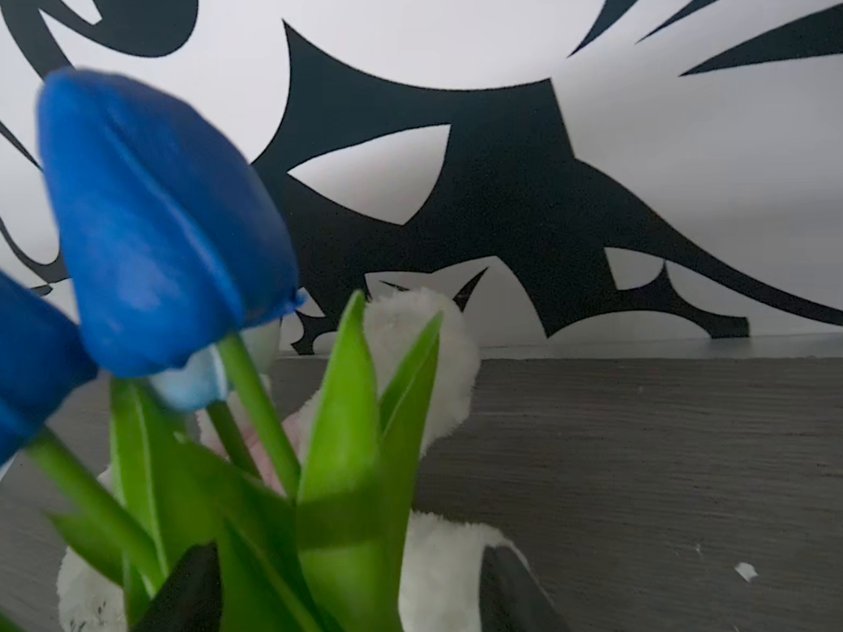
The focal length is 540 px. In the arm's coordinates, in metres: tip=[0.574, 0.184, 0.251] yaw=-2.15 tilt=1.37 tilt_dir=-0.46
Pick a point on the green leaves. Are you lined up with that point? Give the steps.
Green leaves: pixel (356, 486)
Going straight down, the gripper lands: below the image
Offset right in the image ≈ 0.000 m
Offset up in the image ≈ 0.011 m
Image right, in the arm's axes = (cos(yaw), sin(yaw)) = (cos(-2.15), sin(-2.15)) = (-0.547, -0.837)
Image up, in the arm's axes = (-sin(yaw), cos(yaw)) = (0.837, -0.547)
Move = offset right × image right + offset up × image up = 0.000 × (-0.547, -0.837) + 0.011 × (0.837, -0.547) = (0.009, -0.006) m
Target = tip + move = (0.574, 0.184) + (0.009, -0.006) = (0.583, 0.178) m
Distance to move = √(0.009² + (-0.006)²) = 0.011 m
Lined up (within 0.02 m)? 0.011 < 0.02, so yes
